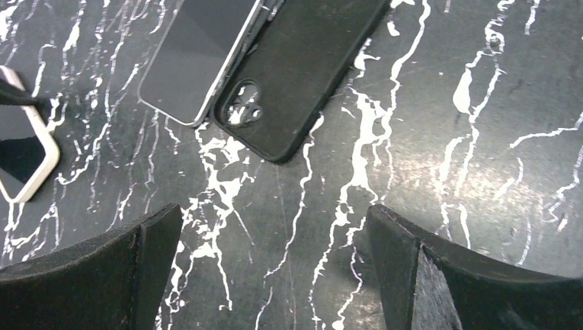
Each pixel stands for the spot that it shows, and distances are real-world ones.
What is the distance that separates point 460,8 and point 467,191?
0.381 ft

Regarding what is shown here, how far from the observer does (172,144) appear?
0.276 m

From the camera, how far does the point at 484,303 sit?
61 millimetres

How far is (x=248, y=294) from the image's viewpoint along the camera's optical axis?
0.770 ft

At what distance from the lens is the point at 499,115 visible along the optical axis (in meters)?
0.195

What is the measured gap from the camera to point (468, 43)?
0.678 ft

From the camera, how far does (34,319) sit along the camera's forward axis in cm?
6.2

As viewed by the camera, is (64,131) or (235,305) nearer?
(235,305)

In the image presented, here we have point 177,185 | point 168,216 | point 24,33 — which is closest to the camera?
point 168,216

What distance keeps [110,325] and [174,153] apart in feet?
0.649

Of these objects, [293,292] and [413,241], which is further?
[293,292]

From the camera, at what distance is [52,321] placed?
0.220 ft

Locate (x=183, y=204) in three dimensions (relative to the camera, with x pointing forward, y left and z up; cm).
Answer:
(26.4, 8.7, -3.2)

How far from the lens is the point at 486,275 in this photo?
0.067m

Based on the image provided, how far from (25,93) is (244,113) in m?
0.262

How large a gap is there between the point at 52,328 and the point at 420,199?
0.619ft

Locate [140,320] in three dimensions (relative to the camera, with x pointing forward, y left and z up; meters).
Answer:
(0.107, 0.050, -0.051)

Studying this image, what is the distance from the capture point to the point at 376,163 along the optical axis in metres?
0.216

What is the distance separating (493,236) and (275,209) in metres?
0.136

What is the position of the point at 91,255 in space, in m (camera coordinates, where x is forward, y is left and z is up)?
(0.084, 0.052, -0.023)

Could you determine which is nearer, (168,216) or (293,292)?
(168,216)

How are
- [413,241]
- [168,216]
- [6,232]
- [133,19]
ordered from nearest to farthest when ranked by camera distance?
1. [413,241]
2. [168,216]
3. [133,19]
4. [6,232]

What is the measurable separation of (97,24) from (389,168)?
1.033 feet
